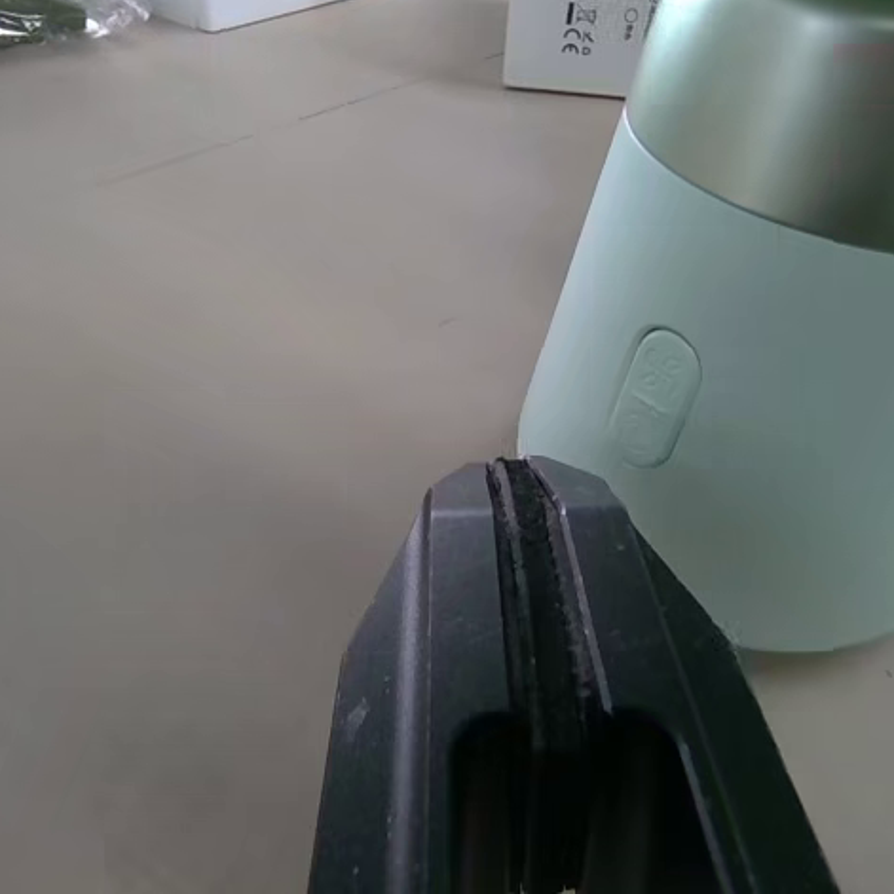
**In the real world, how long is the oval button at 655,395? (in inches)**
About 0.8 in.

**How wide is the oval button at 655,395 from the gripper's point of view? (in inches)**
About 0.4 in.

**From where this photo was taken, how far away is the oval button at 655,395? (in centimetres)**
About 10.6 cm.

